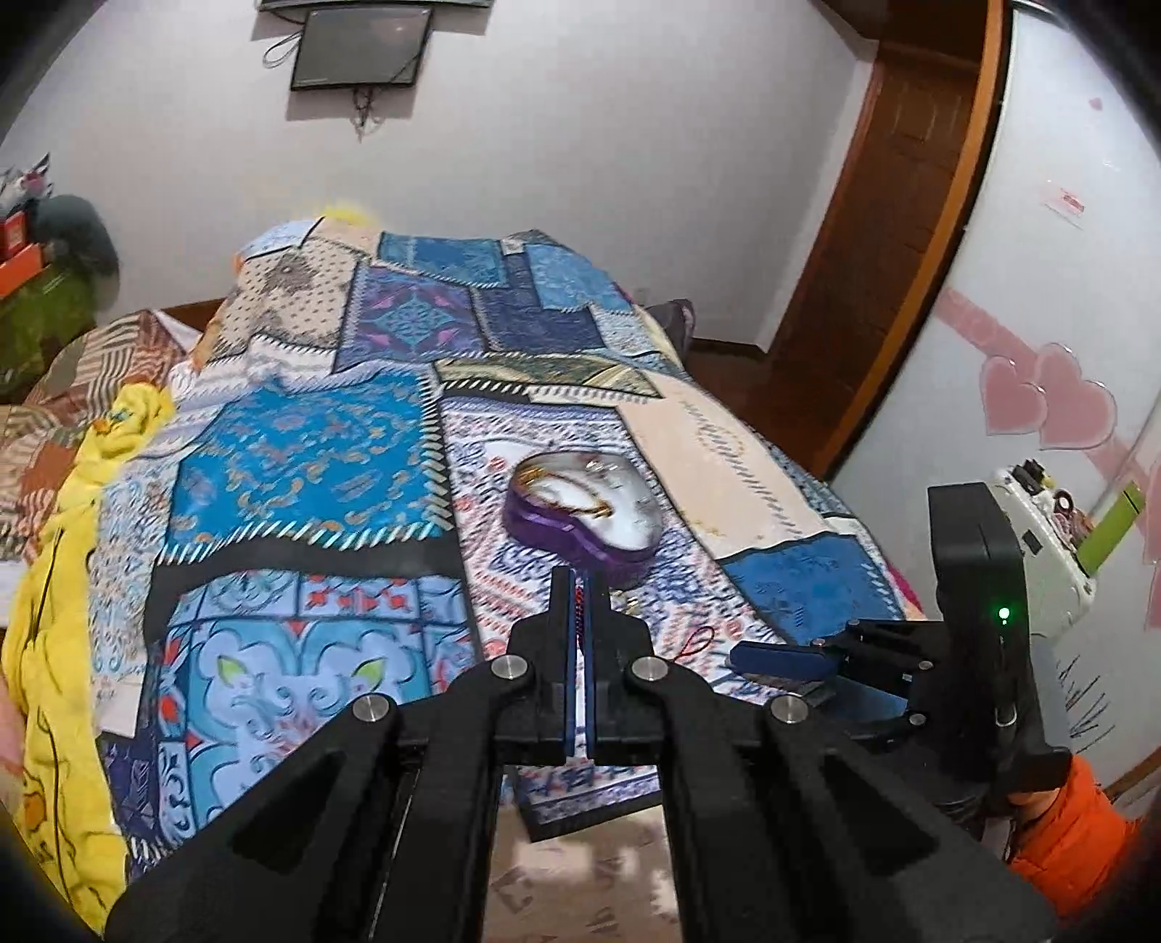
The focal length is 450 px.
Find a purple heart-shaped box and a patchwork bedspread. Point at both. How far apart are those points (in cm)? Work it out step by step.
Purple heart-shaped box: at (586, 508), depth ≈ 26.6 cm
Patchwork bedspread: at (304, 545), depth ≈ 21.9 cm
Difference across the image ≈ 16.4 cm
Depth difference = 26.6 - 21.9 = 4.7 cm
Total distance = √(difference across the image² + depth difference²) = √(16.4² + 4.7²) = 17.1 cm
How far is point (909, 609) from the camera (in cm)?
34.3
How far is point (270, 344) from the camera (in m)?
0.43
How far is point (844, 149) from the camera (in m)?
1.45
